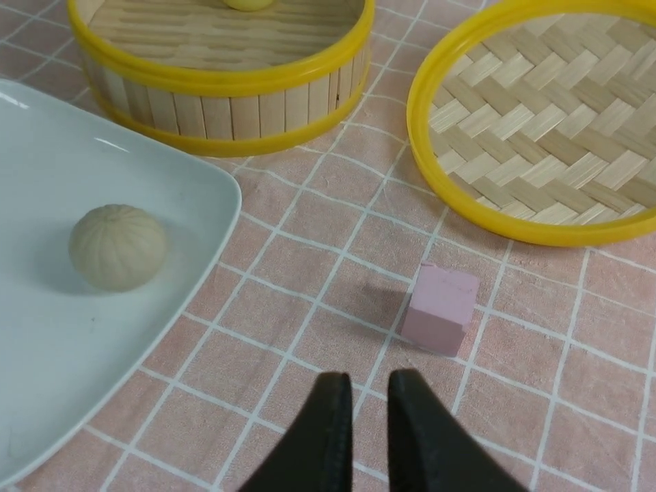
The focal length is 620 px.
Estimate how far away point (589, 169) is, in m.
0.432
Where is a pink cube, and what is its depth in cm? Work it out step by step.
Position in the image: (445, 288)
Edges: (428, 349), (452, 271)
Apparent size = √((452 - 428)² + (349 - 271)²) = 82 px
Real size ≈ 4.7 cm
Distance = focal length × real size / apparent size = 620 × 4.7 / 82 = 35.5 cm
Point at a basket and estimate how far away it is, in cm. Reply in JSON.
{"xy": [221, 79], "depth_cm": 40.1}
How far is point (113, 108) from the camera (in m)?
0.450
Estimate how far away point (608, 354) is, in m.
0.366
